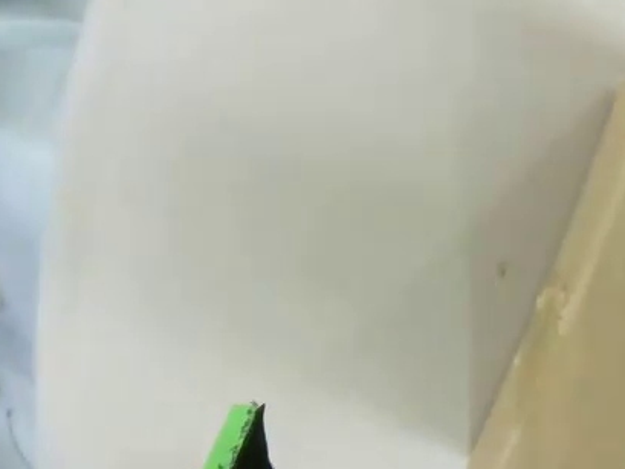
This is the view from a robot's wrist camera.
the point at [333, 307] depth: 33.6 centimetres
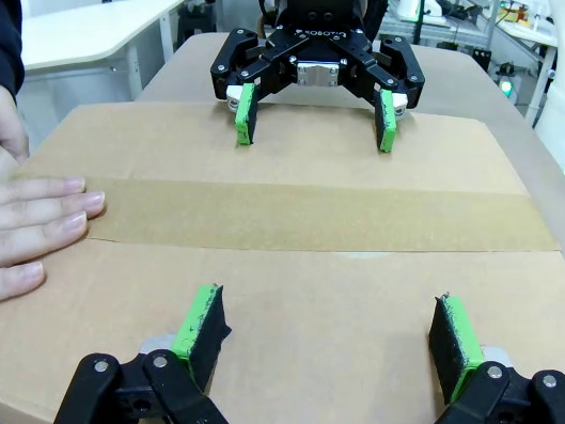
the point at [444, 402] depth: 11.4 centimetres
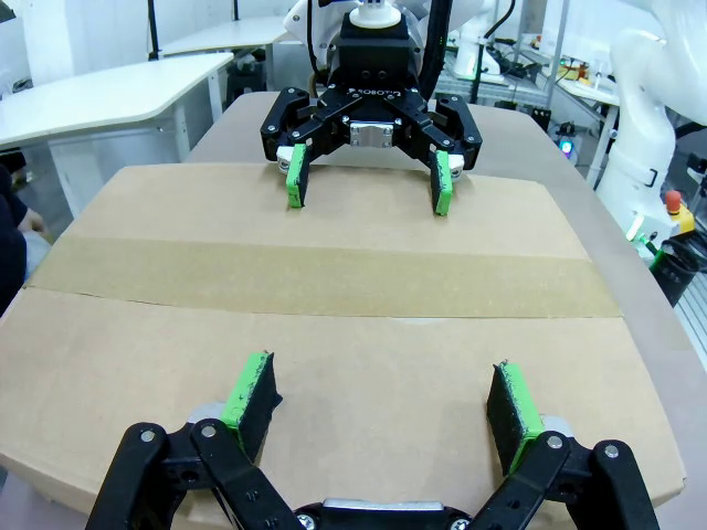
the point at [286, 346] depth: 15.9 centimetres
